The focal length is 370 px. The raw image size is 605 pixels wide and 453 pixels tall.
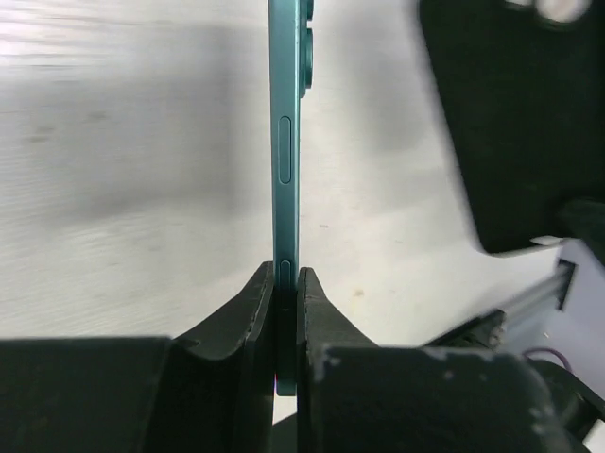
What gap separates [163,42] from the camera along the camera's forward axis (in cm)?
18.9

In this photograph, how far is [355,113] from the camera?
0.271m

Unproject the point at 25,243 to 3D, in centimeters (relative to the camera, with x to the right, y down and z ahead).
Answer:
(-13.8, 0.7, 18.4)

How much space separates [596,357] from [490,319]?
28.9cm

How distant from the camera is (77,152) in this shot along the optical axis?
183 mm

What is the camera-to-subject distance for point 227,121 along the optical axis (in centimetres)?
22.1

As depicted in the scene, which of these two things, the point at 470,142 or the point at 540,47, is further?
the point at 470,142

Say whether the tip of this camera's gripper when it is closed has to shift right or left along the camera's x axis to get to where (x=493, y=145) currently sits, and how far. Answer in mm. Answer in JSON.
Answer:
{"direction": "right", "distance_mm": 111}

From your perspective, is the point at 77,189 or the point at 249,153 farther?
the point at 249,153

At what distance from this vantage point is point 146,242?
217mm

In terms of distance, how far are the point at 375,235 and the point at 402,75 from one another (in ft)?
0.429

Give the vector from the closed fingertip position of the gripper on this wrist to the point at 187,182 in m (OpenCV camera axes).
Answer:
(-0.062, -0.046, 0.070)

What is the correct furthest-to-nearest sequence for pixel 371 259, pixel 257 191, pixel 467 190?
1. pixel 371 259
2. pixel 257 191
3. pixel 467 190

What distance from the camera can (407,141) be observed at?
1.017ft

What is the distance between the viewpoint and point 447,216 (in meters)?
0.377

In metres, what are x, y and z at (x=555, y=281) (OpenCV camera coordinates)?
(0.417, 0.083, 0.602)

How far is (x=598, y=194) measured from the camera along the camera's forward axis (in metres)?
0.182

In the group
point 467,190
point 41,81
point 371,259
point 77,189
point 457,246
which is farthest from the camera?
point 457,246

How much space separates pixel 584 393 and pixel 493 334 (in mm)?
139

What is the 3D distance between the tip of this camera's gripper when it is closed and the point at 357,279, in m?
0.191

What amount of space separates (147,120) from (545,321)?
704 mm

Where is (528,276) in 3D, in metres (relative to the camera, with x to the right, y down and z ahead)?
(0.335, 0.068, 0.540)

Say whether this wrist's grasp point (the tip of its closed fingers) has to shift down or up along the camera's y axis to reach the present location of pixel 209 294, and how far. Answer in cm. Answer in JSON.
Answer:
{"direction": "down", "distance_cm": 2.6}

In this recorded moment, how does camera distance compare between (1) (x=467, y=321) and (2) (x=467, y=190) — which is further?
(1) (x=467, y=321)

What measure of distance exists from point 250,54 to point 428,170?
195mm

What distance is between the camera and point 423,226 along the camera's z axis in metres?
0.360

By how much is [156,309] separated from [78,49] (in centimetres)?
14.9
